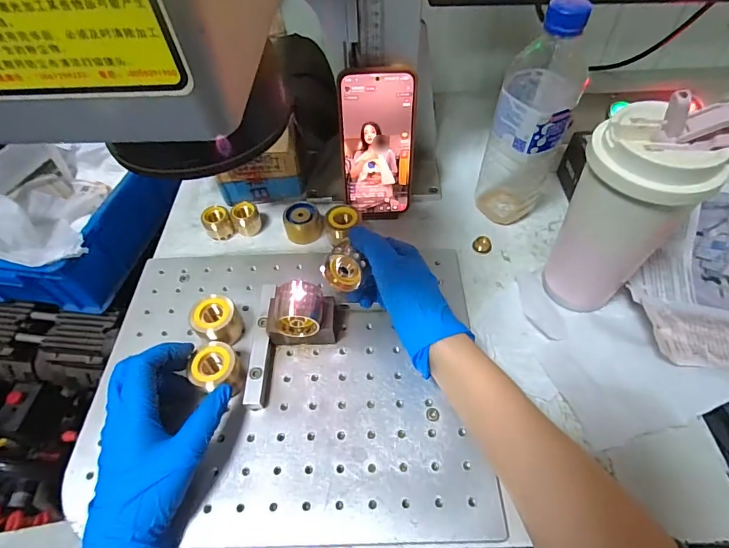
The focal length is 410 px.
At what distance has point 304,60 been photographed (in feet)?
1.61

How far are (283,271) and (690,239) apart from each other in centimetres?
41.3

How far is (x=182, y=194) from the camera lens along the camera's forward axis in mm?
533

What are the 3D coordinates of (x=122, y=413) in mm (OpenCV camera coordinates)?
(-175, 100, 304)

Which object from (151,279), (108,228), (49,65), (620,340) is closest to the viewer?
(49,65)

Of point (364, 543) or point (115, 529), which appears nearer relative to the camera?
point (115, 529)

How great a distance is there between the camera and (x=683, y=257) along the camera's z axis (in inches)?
15.87

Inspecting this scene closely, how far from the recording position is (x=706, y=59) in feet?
2.33

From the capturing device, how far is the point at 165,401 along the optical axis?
0.35m

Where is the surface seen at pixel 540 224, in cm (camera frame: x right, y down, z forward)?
(20.6, -5.8, 47.9)

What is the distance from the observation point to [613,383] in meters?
0.35

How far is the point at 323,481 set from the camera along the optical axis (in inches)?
12.88

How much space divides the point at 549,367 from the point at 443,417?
0.359 feet

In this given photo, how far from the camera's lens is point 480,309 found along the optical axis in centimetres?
41.4

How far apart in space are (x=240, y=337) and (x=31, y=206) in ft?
2.15

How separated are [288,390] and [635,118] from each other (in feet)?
1.14

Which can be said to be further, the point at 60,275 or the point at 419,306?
the point at 60,275

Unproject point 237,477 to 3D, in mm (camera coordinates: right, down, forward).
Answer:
(-100, 160, 332)

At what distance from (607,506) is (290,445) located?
0.23 metres

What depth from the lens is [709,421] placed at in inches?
13.44

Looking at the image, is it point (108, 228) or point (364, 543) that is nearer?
point (364, 543)

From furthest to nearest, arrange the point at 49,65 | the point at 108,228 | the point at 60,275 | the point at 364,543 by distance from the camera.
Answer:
1. the point at 108,228
2. the point at 60,275
3. the point at 364,543
4. the point at 49,65

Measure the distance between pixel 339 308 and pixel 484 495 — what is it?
199 millimetres
